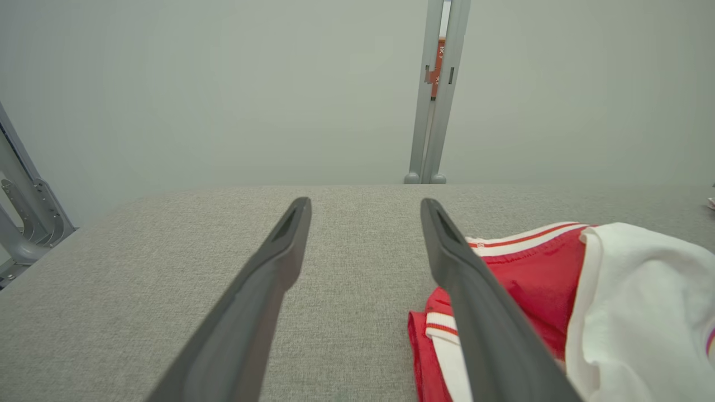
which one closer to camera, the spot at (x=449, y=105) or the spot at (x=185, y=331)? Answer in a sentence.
Looking at the spot at (x=449, y=105) and the spot at (x=185, y=331), the camera sits closer to the spot at (x=185, y=331).
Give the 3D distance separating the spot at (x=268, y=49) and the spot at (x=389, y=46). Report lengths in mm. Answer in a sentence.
The straight-line distance between the spot at (x=268, y=49) and the spot at (x=389, y=46) is 251 mm.
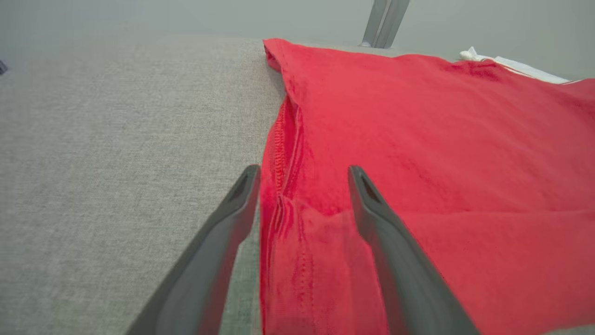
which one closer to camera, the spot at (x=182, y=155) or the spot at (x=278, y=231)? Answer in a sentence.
Looking at the spot at (x=182, y=155) and the spot at (x=278, y=231), the camera sits closer to the spot at (x=278, y=231).
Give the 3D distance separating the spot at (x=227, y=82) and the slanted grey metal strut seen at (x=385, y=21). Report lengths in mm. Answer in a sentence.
The straight-line distance between the spot at (x=227, y=82) and the slanted grey metal strut seen at (x=385, y=21) is 497 mm.
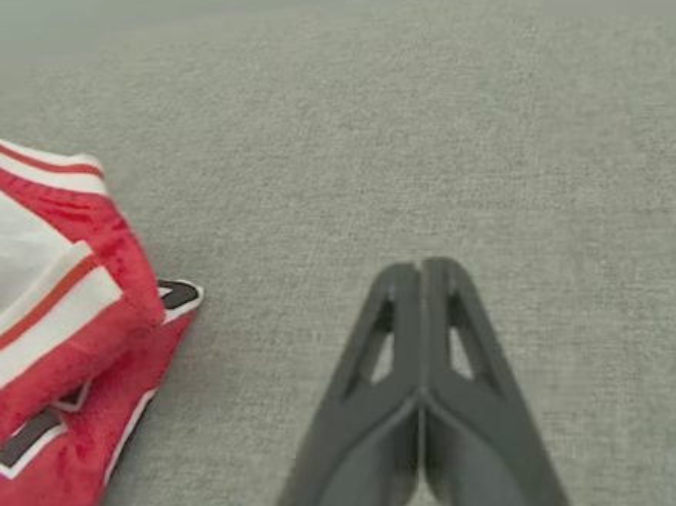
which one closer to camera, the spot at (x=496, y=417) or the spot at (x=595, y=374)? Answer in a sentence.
Looking at the spot at (x=496, y=417) and the spot at (x=595, y=374), the camera sits closer to the spot at (x=496, y=417).
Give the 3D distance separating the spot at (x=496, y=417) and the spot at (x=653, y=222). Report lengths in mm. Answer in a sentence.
The straight-line distance between the spot at (x=496, y=417) and the spot at (x=653, y=222) is 176 mm.
